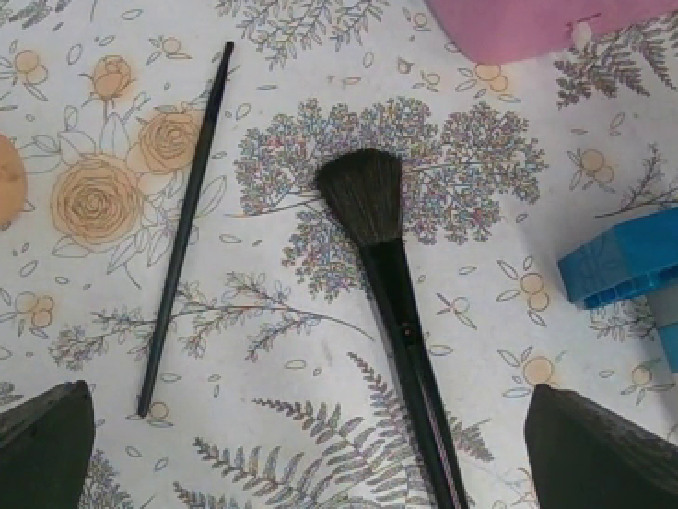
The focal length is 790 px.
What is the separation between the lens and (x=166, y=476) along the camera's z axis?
0.31 m

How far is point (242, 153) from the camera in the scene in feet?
1.12

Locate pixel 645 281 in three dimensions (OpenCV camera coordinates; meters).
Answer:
(0.108, 0.010, 0.282)

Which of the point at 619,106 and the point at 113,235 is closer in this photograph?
the point at 113,235

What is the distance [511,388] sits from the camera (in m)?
0.32

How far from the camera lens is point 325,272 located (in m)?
0.33

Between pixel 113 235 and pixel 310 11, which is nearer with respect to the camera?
pixel 113 235

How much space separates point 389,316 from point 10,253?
16.1cm

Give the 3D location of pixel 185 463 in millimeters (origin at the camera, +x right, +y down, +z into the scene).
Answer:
(-62, 84, 313)

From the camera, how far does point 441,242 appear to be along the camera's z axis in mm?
337

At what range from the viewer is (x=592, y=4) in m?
0.33

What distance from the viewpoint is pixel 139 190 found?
1.107ft

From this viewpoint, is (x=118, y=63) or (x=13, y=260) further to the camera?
(x=118, y=63)

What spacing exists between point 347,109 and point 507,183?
7.6cm

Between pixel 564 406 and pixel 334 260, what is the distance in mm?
210

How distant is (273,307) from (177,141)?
8.3cm

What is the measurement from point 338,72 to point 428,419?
0.15 metres

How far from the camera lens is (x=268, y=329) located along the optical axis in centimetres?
32.6

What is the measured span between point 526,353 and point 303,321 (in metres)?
0.09

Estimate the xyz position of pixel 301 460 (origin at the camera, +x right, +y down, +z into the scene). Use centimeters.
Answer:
(-1.5, 8.3, 31.5)

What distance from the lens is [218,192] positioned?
1.111 ft
